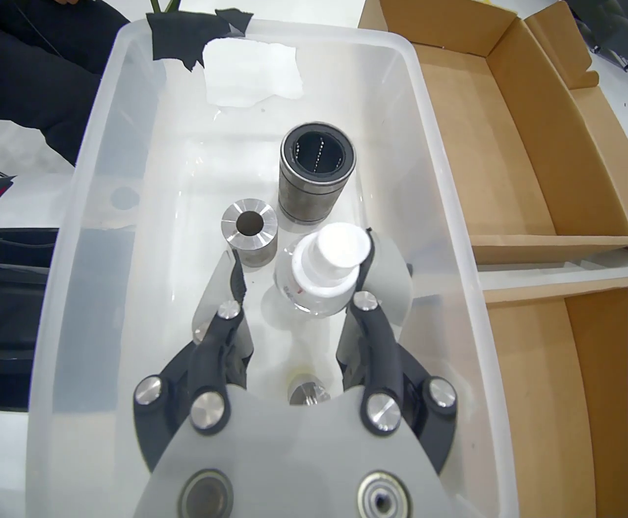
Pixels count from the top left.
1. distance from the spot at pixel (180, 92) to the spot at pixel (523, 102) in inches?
Between the spot at pixel (180, 92) and the spot at pixel (523, 102), the distance is 15.4 inches.
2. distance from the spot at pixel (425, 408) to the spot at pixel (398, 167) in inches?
Between the spot at pixel (425, 408) and the spot at pixel (398, 167), the distance is 6.0 inches.
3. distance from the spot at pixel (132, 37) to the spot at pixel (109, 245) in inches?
Between the spot at pixel (132, 37) and the spot at pixel (109, 245), the distance is 5.3 inches.
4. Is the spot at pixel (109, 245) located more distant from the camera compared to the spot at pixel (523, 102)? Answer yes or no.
no
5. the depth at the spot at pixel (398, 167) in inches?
From the lens, the spot at pixel (398, 167) is about 6.6 inches away.
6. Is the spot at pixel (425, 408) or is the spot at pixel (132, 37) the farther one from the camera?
From the camera's viewpoint, the farther of the spot at pixel (425, 408) and the spot at pixel (132, 37) is the spot at pixel (132, 37).
